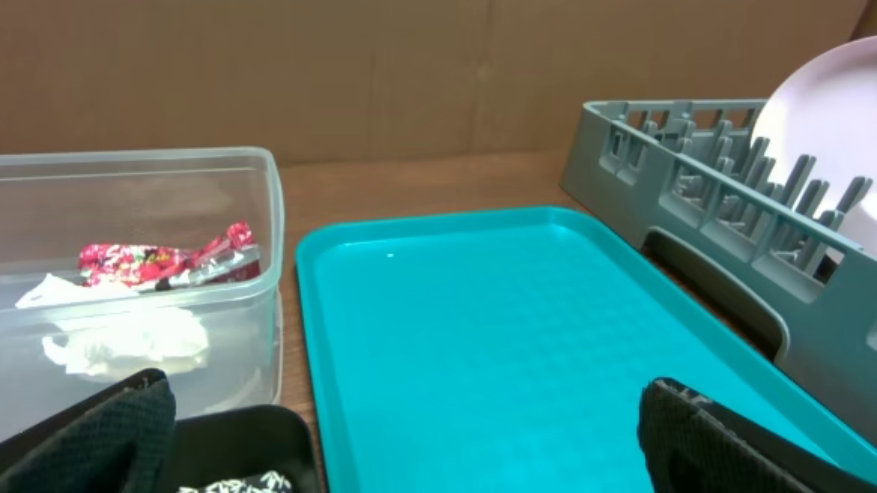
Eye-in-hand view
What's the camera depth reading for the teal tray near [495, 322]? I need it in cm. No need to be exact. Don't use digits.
Thirty-seven centimetres.
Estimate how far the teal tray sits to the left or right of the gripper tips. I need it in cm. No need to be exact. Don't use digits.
Seven centimetres to the right.
